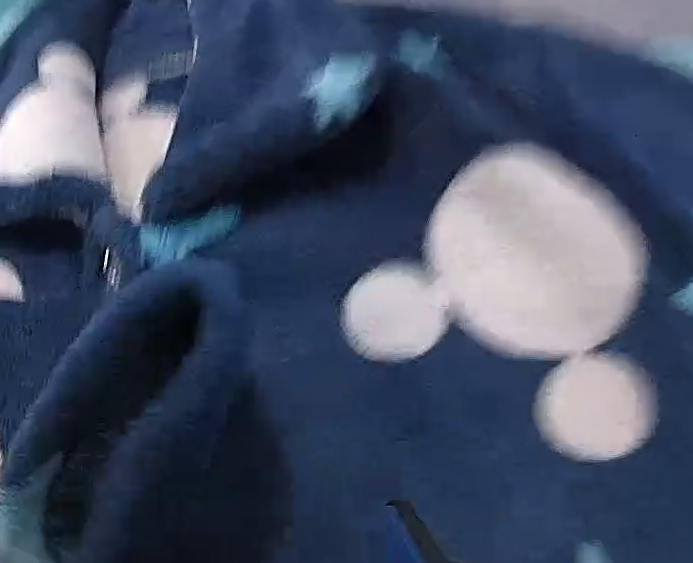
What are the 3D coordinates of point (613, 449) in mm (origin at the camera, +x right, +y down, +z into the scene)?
(67, 37, 136)

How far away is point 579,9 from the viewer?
0.245 meters

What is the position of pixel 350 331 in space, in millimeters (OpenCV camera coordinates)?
(1, 14, 170)

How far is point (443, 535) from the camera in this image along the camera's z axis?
136 mm

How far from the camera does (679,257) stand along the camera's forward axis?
154 millimetres

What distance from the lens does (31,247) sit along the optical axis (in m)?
0.217

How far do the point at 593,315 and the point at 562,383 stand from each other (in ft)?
0.066

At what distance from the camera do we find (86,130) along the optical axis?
0.232 meters

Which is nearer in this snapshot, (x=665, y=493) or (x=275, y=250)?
(x=665, y=493)

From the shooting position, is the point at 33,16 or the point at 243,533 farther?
the point at 33,16

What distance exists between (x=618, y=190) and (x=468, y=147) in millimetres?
48

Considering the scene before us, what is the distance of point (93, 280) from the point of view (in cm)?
19.8

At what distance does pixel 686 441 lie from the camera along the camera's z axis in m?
0.131

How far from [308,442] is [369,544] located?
1.25 inches

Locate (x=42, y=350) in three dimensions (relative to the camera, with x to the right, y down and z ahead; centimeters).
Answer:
(-10.1, 2.2, 18.7)

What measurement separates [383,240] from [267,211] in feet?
0.133

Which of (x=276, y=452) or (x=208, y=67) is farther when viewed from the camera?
(x=208, y=67)

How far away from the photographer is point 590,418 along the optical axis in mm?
142

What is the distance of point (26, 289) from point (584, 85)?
21.3cm

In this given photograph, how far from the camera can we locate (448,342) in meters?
0.162

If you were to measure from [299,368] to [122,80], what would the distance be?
0.180m

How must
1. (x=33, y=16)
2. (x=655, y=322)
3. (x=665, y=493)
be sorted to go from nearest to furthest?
(x=665, y=493)
(x=655, y=322)
(x=33, y=16)

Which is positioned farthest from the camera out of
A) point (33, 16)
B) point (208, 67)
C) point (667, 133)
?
point (33, 16)
